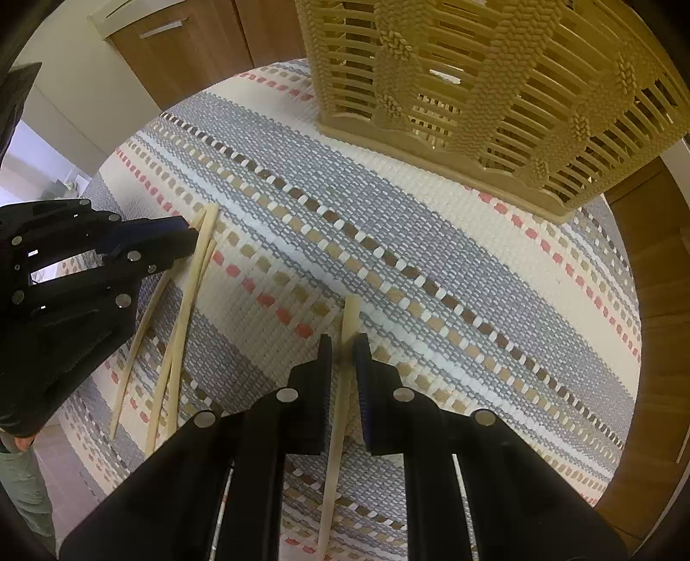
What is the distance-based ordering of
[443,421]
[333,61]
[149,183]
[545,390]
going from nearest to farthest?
[443,421], [333,61], [545,390], [149,183]

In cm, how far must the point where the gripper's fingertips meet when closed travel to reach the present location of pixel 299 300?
3.6

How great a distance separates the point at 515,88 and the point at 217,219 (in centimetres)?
16.9

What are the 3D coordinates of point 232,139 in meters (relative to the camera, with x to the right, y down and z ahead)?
(-0.079, -0.100, 0.157)

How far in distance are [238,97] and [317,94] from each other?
3.72 inches

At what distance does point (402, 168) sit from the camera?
5.70 inches

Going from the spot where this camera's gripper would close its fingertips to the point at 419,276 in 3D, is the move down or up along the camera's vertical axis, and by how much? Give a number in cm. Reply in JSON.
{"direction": "up", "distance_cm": 3.9}

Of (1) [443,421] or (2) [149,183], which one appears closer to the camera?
(1) [443,421]

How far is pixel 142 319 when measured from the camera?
5.39 inches

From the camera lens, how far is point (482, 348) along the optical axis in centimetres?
12.4

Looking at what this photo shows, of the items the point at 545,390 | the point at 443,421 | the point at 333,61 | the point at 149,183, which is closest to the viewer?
the point at 443,421

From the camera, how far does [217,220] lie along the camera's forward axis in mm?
145

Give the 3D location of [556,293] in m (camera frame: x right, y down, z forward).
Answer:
(0.132, 0.008, 0.126)

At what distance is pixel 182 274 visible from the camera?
0.463 ft

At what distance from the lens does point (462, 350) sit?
0.12 meters

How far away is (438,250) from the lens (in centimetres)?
13.5

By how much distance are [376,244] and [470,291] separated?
5.6 centimetres

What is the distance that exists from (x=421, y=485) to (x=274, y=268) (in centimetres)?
12.0

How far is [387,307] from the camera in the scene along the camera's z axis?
0.430 feet

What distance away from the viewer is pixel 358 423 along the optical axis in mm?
121

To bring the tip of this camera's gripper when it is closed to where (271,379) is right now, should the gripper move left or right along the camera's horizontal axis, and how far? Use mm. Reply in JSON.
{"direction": "left", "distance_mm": 38}

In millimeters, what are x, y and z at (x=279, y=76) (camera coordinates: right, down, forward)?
(-54, -170, 167)

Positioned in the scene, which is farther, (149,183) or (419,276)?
(149,183)

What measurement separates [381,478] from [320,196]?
16.1cm

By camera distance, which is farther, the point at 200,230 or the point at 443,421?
the point at 200,230

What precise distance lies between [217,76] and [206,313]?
0.47m

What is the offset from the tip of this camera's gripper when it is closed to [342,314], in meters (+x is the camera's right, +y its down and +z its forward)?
(-0.002, -0.020, 0.003)
